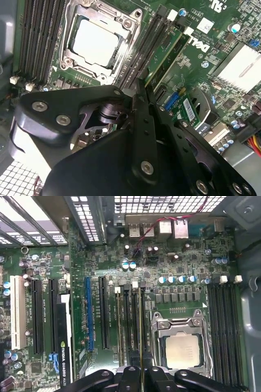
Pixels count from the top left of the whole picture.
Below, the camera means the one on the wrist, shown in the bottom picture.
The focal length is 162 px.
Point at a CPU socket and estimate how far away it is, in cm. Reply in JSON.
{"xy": [183, 349], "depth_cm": 20.4}
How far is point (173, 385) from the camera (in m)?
0.090
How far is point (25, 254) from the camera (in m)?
0.203
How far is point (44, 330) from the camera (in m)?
0.199
